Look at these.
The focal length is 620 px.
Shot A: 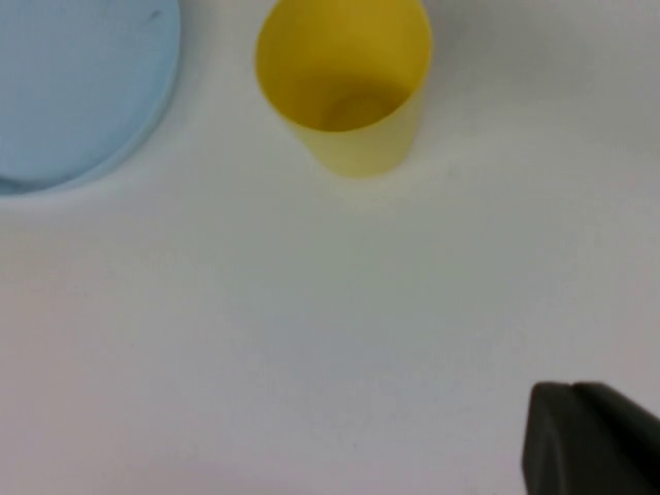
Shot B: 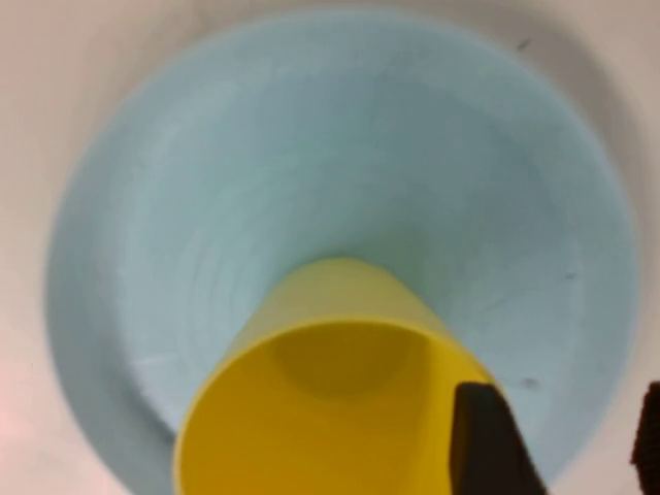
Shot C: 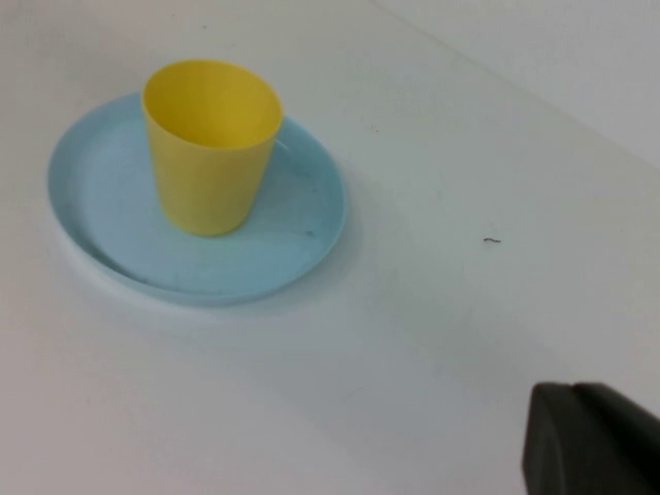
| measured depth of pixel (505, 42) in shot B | 218 millimetres |
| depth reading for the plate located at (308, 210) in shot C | 444 millimetres |
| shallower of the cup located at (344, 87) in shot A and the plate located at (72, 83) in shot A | the cup |
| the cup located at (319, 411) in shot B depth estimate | 239 millimetres |
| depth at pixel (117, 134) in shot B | 221 millimetres |
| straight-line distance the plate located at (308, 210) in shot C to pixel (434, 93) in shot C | 207 millimetres |
